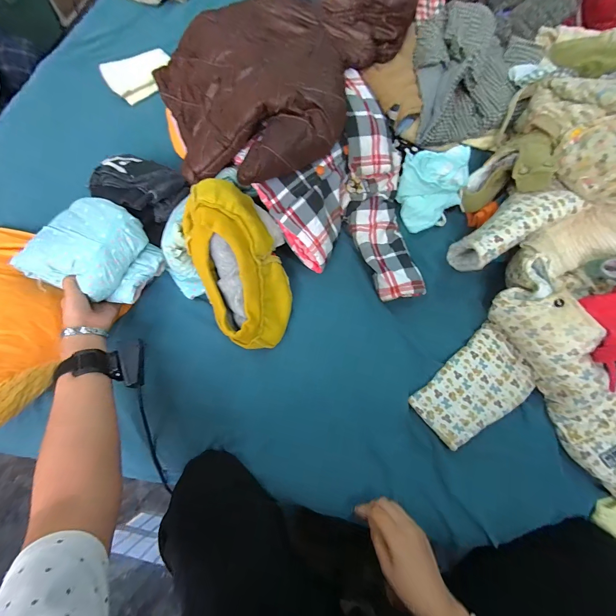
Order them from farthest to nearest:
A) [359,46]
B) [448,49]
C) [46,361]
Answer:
[448,49]
[359,46]
[46,361]

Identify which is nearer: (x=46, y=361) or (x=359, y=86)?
(x=46, y=361)

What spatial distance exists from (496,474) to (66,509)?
0.572 m

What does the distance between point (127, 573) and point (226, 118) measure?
1.114 meters

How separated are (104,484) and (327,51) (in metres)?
0.687

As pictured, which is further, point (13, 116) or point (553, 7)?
point (553, 7)

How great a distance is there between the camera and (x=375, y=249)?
0.546 meters

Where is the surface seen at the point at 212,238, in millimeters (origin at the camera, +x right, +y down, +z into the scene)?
(-142, -103, 427)

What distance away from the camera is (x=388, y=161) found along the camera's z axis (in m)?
0.537

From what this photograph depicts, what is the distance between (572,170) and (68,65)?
1133mm

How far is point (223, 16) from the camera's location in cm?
50.2

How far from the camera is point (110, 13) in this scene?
78.3 cm

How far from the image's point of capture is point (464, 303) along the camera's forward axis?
0.568m

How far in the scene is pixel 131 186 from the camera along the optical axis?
0.506m

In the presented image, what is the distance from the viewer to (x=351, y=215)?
1.890ft

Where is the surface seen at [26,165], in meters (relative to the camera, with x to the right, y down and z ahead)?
(-0.663, -0.336, 0.674)

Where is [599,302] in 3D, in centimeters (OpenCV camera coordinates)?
(44.8, -0.8, 44.0)

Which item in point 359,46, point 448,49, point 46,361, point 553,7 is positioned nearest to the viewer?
point 46,361

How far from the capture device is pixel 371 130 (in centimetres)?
50.6

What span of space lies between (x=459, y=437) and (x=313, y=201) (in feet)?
1.493

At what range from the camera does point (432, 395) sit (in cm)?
47.0

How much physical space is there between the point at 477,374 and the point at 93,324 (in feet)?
2.050

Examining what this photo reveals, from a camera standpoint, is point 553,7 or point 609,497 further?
point 553,7
